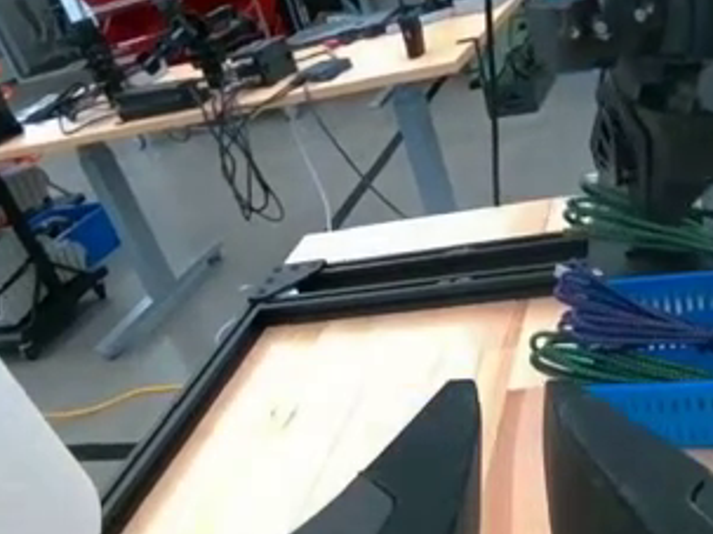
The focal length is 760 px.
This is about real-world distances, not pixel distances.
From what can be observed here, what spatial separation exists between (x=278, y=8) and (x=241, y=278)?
2.125m

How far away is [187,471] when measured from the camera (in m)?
0.564

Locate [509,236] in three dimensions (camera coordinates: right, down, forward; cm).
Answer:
(14.6, -2.9, 71.3)

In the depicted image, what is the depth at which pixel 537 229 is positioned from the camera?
27.72 inches

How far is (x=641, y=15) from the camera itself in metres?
0.336

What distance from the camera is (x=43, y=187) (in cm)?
341.3

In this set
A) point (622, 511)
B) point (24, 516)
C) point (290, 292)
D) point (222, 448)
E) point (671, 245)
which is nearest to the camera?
point (622, 511)

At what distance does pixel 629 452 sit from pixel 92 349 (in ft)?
10.005

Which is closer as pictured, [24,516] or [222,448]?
[24,516]

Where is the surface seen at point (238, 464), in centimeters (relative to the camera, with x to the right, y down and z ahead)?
(-8.1, 14.0, 54.8)

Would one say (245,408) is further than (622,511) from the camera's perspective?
Yes

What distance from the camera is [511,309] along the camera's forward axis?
60.9 centimetres

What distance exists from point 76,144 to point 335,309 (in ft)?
5.889

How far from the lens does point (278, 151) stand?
151.55 inches

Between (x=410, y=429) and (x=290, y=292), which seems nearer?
(x=410, y=429)

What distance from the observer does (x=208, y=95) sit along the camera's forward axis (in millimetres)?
2087

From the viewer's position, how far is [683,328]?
43.2 cm

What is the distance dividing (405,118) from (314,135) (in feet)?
5.524

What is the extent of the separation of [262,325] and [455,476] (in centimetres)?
64.7

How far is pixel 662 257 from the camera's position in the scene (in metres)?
0.501

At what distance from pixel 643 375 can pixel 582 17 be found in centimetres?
19.2

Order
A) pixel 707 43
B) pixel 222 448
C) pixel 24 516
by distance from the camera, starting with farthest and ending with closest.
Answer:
pixel 222 448 → pixel 707 43 → pixel 24 516

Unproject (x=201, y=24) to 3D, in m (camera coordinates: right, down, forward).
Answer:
(-0.429, -0.683, 2.230)
